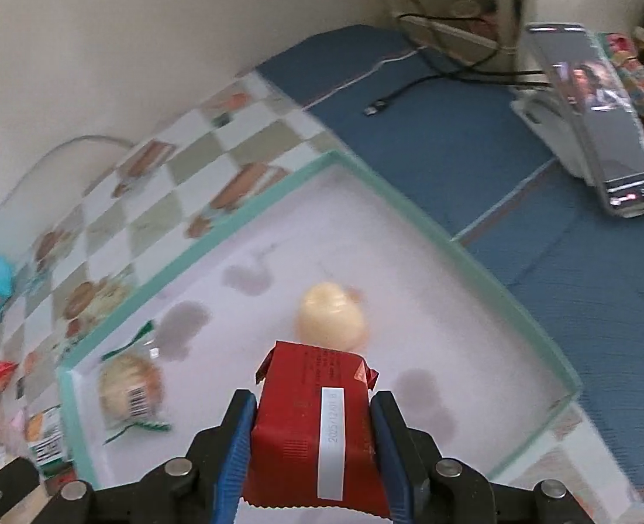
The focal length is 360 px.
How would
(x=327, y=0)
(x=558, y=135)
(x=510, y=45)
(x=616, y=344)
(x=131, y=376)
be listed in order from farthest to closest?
(x=327, y=0) → (x=510, y=45) → (x=558, y=135) → (x=131, y=376) → (x=616, y=344)

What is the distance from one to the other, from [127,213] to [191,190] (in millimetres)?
91

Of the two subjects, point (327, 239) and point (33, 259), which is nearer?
point (327, 239)

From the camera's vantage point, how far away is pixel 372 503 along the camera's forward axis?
0.087m

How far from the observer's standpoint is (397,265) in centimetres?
22.8

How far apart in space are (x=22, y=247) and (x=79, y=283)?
0.226m

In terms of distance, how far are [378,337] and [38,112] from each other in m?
0.478

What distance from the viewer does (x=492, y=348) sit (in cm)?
18.3

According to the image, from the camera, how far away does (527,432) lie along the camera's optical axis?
0.503 ft

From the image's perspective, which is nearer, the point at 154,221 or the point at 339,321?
the point at 339,321

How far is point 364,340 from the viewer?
208mm

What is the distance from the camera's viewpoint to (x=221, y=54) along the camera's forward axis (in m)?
0.422

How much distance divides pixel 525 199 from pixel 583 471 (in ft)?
0.601

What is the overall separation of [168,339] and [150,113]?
0.340 metres

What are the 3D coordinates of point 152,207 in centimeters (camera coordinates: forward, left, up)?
(34.5, 17.6, 6.1)

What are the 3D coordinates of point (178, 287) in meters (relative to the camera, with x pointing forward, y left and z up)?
(0.263, 0.111, -0.018)

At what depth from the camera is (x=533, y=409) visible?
15.8cm

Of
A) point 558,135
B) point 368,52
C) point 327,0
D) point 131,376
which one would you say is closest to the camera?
point 131,376

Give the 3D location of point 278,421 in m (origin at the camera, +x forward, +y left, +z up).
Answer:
(0.096, 0.012, -0.046)

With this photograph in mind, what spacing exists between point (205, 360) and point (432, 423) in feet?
0.503

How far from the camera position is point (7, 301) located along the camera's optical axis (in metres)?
0.378

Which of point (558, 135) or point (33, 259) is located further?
point (33, 259)

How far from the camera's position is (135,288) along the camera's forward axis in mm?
291
